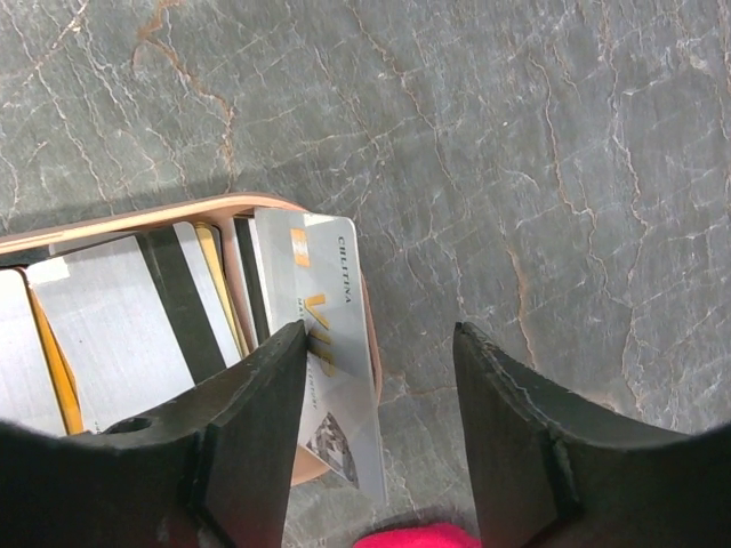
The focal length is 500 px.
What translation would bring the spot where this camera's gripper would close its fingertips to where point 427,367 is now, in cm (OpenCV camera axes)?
(2.4, 2.5, 7.2)

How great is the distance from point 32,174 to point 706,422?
33.4 centimetres

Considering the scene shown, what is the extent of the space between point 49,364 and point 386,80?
0.531ft

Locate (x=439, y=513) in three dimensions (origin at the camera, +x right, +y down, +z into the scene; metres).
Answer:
(0.036, 0.118, 0.240)

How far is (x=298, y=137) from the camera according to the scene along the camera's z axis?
0.191 meters

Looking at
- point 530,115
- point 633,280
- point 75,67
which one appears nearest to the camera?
point 75,67

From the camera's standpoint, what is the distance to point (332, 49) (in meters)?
0.186

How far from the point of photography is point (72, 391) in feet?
0.593

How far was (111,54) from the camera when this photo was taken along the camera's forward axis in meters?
0.174

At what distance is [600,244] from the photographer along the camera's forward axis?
0.224 meters

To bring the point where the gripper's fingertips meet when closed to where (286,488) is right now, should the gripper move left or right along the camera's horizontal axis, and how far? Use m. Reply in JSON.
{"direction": "left", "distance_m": 0.023}

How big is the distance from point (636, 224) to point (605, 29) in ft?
0.284

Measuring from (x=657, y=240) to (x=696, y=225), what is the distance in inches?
0.87

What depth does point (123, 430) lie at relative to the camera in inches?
2.89

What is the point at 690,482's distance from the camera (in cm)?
3.8

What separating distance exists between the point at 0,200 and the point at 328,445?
0.143 metres

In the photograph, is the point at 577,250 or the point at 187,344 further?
the point at 577,250

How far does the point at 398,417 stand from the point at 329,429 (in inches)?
3.14

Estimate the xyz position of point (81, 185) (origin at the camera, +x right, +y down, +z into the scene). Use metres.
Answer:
(-0.102, -0.032, 0.181)

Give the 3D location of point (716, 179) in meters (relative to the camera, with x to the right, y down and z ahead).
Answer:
(0.168, -0.045, 0.227)

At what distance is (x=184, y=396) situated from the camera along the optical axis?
0.290ft

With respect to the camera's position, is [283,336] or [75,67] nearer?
[283,336]

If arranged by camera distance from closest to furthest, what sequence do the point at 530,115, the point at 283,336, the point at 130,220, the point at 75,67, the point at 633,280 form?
the point at 283,336 < the point at 130,220 < the point at 75,67 < the point at 530,115 < the point at 633,280

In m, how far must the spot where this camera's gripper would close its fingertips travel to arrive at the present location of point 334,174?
0.075

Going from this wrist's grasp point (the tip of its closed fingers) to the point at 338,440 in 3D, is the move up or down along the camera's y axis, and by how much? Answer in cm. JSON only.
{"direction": "down", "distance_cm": 3.3}

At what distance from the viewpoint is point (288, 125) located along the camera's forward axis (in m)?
0.189

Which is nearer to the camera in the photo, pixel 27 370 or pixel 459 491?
pixel 27 370
